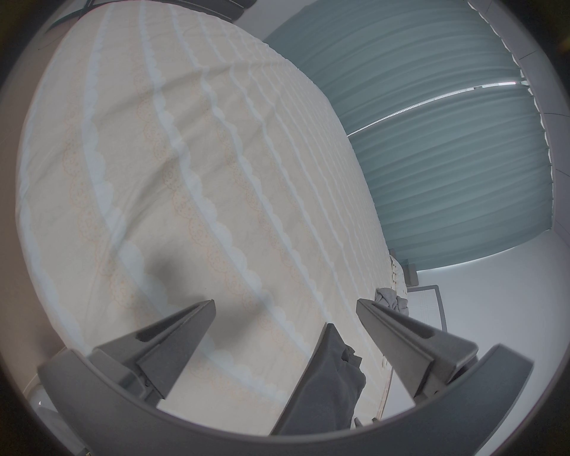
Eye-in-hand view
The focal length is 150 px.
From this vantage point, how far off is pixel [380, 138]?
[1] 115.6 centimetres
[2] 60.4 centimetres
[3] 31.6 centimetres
[1]

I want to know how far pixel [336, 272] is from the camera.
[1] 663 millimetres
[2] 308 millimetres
[2]

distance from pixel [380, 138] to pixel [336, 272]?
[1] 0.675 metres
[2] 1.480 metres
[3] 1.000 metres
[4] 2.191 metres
[2]

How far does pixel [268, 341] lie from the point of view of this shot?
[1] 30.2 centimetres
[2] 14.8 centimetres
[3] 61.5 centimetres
[2]

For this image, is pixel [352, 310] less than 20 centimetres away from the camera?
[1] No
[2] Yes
[1]

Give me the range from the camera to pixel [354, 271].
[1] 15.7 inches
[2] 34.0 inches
[1]

